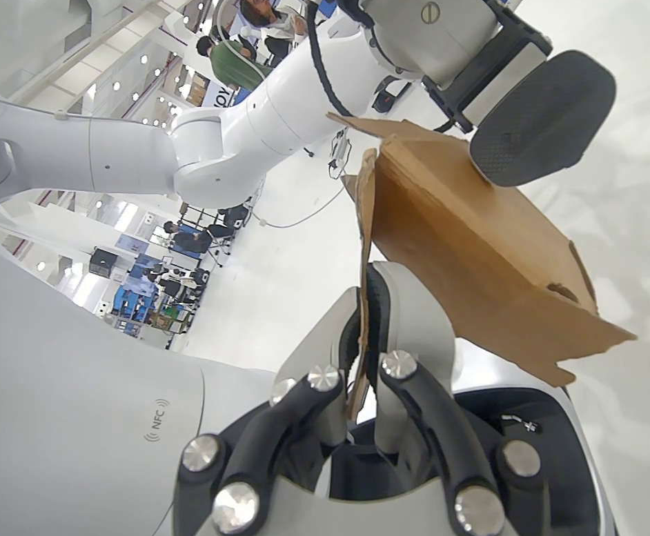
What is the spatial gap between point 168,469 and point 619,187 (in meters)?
0.45

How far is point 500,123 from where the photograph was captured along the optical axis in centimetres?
14.0

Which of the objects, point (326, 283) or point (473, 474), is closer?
point (473, 474)

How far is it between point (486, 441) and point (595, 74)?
13.7 cm

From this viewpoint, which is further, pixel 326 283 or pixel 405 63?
pixel 326 283

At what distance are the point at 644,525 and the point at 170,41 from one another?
7805mm

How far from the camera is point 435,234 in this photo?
128 millimetres

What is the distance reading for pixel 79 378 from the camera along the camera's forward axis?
28.2 cm

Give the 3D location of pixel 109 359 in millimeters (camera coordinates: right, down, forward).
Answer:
(-196, 84, 309)

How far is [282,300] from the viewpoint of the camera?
3.00 meters

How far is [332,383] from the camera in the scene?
0.08m

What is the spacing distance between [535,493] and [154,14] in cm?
774.1

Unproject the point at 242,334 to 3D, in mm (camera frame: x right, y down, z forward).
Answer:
(-817, 693, 3511)

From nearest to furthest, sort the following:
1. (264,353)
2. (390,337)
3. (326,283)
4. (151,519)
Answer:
(390,337)
(151,519)
(326,283)
(264,353)

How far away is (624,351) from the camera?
21.0 cm

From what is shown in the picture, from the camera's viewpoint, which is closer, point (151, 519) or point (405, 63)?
point (405, 63)

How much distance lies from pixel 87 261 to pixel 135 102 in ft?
9.73

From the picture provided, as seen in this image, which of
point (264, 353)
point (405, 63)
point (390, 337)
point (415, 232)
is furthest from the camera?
point (264, 353)

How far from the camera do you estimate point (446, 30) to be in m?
0.15

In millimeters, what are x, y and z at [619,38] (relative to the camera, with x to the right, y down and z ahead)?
(297, -234, 305)

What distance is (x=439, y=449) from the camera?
6.2 centimetres

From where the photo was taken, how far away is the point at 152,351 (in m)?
0.35

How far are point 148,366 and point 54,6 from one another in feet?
21.56
